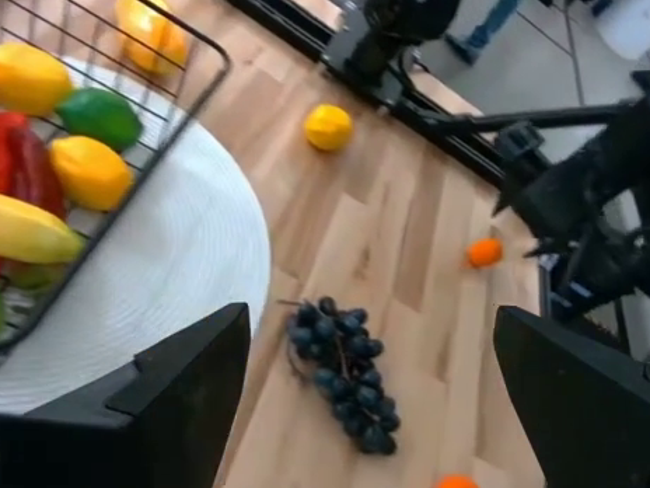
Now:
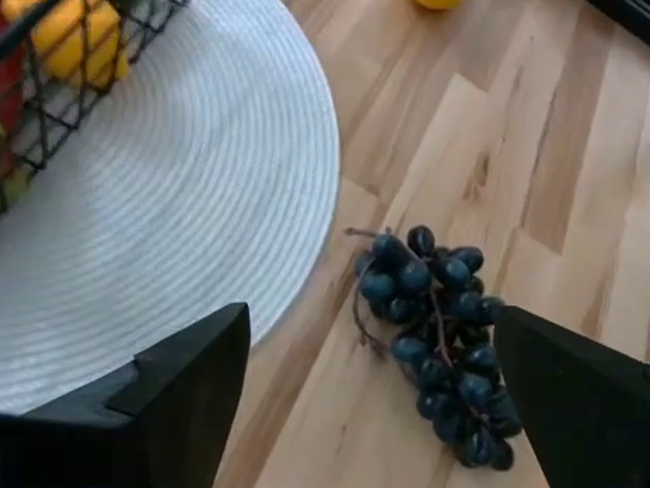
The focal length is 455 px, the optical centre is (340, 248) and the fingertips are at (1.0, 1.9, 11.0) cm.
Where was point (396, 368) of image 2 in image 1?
[315, 391]
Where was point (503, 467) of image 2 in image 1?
[390, 452]
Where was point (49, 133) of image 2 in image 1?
[83, 245]
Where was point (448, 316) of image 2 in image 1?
[347, 353]
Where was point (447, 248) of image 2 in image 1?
[345, 311]
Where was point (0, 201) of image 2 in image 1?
[56, 290]
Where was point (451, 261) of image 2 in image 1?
[348, 318]
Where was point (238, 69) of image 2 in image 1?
[198, 195]
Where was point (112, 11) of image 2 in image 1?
[120, 160]
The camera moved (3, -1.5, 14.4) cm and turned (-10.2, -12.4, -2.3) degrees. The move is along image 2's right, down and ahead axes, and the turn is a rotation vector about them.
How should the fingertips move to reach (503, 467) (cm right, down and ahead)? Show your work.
Match in image 1: (390, 452)
Lens distortion: small
With the camera's turn undone = (390, 452) rotated by (10.2, 12.4, 2.3) degrees = (481, 371)
Shift in y = 371 − 467 = -96 px
Pixels from centre = 371 − 248 = 123 px
Depth = (focal length × move down − pixels from centre × move ahead) ÷ shift = (455 × (-1.5) − 123 × 14.4) ÷ (-96) = (-682.5 − 1771.2) ÷ (-96) = -2453.7 ÷ (-96) = 25.6 cm
Right of the camera = (x − centre x) × depth ÷ focal length = (503 − 340) × 25.6 ÷ 455 = 9.2 cm
Down from the camera = (y − centre y) × depth ÷ focal length = (467 − 248) × 25.6 ÷ 455 = 12.3 cm
From the fingertips = (right, down, depth) − fingertips = (9.2, 12.3, 25.6) − (1.0, 1.9, 11.0) = (8.2, 10.4, 14.6) cm
Between the fingers? no
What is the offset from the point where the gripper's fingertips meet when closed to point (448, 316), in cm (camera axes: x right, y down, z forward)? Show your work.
Match in image 1: (347, 353)
Lens distortion: small
With the camera's turn undone = (347, 353) rotated by (10.2, 12.4, 2.3) degrees = (444, 274)
Shift in y = 274 − 316 = -42 px
Pixels from centre = 274 − 248 = 26 px
Depth = (focal length × move down − pixels from centre × move ahead) ÷ shift = (455 × (-1.5) − 26 × 14.4) ÷ (-42) = (-682.5 − 374.4) ÷ (-42) = -1056.9 ÷ (-42) = 25.2 cm
Right of the camera = (x − centre x) × depth ÷ focal length = (448 − 340) × 25.2 ÷ 455 = 6.0 cm
Down from the camera = (y − centre y) × depth ÷ focal length = (316 − 248) × 25.2 ÷ 455 = 3.8 cm
From the fingertips = (right, down, depth) − fingertips = (6.0, 3.8, 25.2) − (1.0, 1.9, 11.0) = (5.0, 1.9, 14.2) cm
Between the fingers? no
